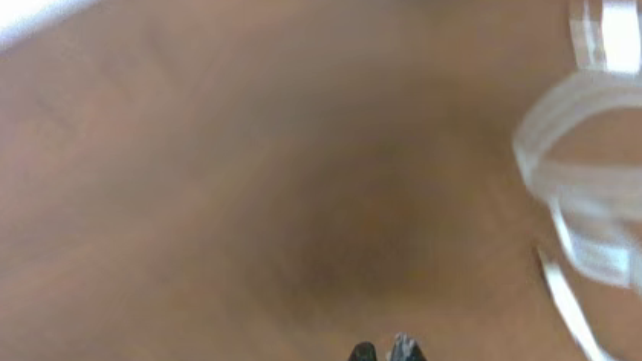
**Question:** dist point (x=557, y=303) to point (x=376, y=230) in millimeters?
**Answer:** about 74 mm

**Question:** dist point (x=506, y=103) to point (x=402, y=75) in millimeters?
**Answer:** about 47 mm

**Question:** dist point (x=532, y=22) to point (x=308, y=283) in millimeters?
**Answer:** about 156 mm

**Question:** I need the depth offset of point (x=532, y=22) relative to point (x=308, y=283), please. (in millimeters)
**Answer:** about 32 mm

**Question:** In this picture, how far from the camera is point (x=402, y=75) in millimeters?
**Answer:** about 222 mm

**Question:** What's the depth to point (x=90, y=214) in millimeters?
**Answer:** about 217 mm

**Question:** Camera distance of point (x=506, y=103) in millimeters?
**Answer:** about 210 mm

**Question:** distance camera point (x=376, y=230)
(in millimeters)
**Answer:** about 196 mm

